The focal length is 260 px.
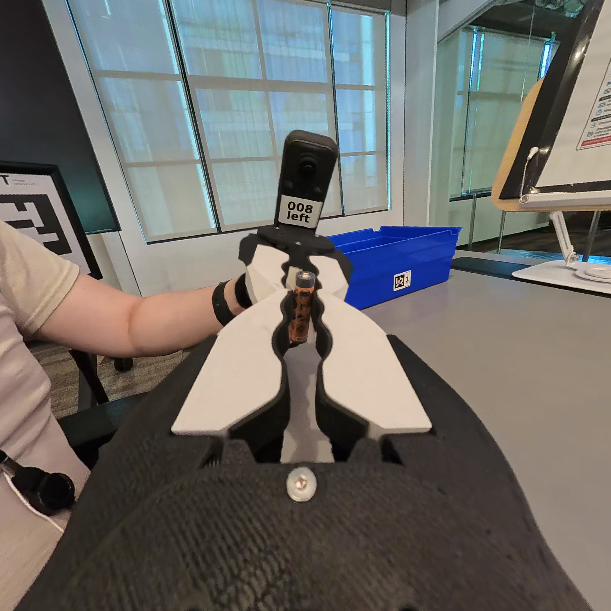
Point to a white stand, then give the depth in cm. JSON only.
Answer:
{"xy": [561, 237], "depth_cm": 46.2}

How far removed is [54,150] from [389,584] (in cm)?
156.1

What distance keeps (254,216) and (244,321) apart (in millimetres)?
3011

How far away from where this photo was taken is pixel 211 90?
2.428 meters

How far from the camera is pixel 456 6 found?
98.13 inches

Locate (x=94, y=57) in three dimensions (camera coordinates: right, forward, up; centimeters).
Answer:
(-170.7, 207.2, 200.5)

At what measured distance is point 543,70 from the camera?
3.881 m

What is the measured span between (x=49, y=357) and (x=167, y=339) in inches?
101.25

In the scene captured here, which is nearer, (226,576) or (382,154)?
(226,576)

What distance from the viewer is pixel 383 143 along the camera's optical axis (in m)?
3.252

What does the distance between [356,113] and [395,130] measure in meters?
0.555

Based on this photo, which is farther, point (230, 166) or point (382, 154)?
point (382, 154)

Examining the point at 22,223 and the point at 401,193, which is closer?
the point at 22,223

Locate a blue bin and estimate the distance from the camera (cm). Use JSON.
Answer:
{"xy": [396, 264], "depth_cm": 42.9}

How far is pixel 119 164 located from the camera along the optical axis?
2260 millimetres

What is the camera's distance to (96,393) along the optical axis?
793mm

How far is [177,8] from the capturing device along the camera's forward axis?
2179mm

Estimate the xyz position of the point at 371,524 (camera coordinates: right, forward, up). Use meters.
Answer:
(0.012, 0.045, -0.038)

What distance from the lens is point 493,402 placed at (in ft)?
0.712
